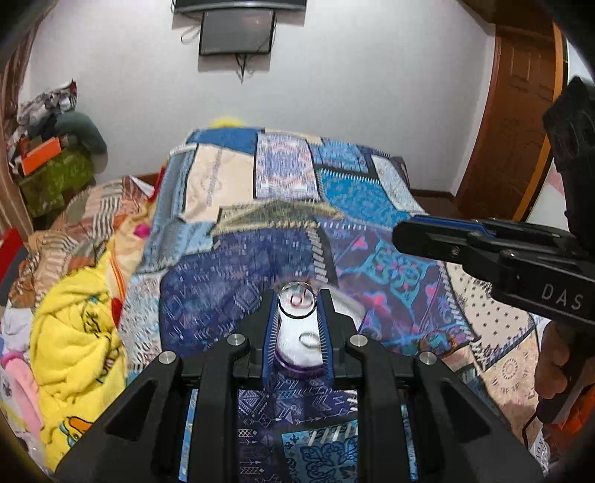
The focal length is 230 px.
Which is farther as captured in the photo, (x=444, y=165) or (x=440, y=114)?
(x=444, y=165)

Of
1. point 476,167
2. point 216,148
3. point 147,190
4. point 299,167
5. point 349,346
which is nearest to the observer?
point 349,346

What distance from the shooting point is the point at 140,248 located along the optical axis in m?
0.352

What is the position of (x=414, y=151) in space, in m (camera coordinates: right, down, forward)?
(0.923, -0.701, 1.567)

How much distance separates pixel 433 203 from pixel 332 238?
6.424 feet

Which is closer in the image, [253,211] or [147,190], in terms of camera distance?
[253,211]

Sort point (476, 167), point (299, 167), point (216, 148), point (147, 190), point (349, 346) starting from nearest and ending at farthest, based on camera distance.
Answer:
point (349, 346) → point (216, 148) → point (299, 167) → point (147, 190) → point (476, 167)

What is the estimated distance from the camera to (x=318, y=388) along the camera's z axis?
0.565 feet

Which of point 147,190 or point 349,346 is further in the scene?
point 147,190

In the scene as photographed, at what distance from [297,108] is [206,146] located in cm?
89.3

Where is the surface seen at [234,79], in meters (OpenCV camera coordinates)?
(-0.357, -0.897, 1.016)

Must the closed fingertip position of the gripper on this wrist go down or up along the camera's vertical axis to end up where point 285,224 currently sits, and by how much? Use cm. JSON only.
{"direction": "up", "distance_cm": 5.7}

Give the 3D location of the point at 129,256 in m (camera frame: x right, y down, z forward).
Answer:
(-0.306, 0.031, 0.331)

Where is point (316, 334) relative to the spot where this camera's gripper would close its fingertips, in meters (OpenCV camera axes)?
(0.017, 0.051, 0.064)

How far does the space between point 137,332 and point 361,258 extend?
0.299m

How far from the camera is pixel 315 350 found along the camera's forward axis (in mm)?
181

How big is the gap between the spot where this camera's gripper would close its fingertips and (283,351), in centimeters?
8.1

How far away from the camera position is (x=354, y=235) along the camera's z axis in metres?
0.321

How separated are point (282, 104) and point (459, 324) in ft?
4.429

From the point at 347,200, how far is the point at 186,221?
1.287 ft

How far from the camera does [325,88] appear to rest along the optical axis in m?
1.158

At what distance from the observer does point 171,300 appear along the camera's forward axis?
0.218m

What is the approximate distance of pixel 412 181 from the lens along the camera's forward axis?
1768 mm

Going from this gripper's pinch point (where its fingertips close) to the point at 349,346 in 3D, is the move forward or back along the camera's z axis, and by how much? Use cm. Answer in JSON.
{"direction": "back", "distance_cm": 5.7}

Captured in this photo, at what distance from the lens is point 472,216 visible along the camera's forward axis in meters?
1.625

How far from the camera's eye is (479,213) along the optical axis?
1536 millimetres

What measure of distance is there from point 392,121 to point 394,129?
0.226 feet
